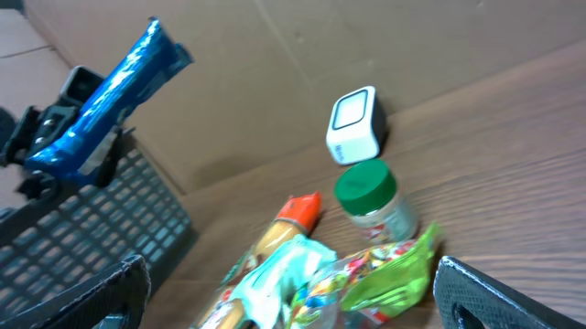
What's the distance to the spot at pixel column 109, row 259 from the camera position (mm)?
537
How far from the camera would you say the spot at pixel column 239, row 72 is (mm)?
709
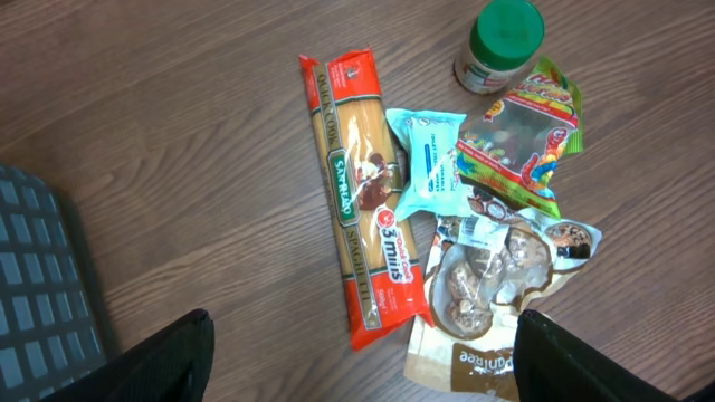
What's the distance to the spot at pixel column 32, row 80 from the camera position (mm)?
425
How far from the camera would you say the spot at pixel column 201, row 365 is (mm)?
87
